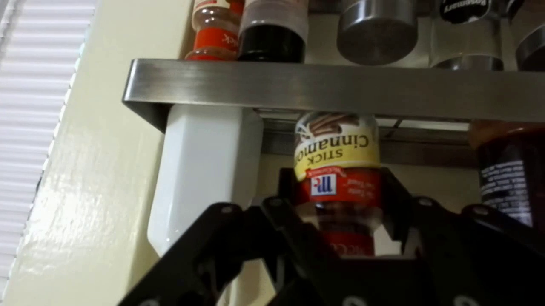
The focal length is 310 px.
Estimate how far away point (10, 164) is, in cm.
33.9
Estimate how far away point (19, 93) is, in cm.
36.2
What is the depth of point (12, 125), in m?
0.352
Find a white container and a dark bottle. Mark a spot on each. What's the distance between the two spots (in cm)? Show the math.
White container: pixel (200, 165), depth ≈ 16.7 cm
Dark bottle: pixel (511, 183), depth ≈ 15.0 cm
Difference across the image ≈ 15.3 cm
Depth difference = 16.7 - 15.0 = 1.7 cm
Total distance = √(difference across the image² + depth difference²) = √(15.3² + 1.7²) = 15.4 cm
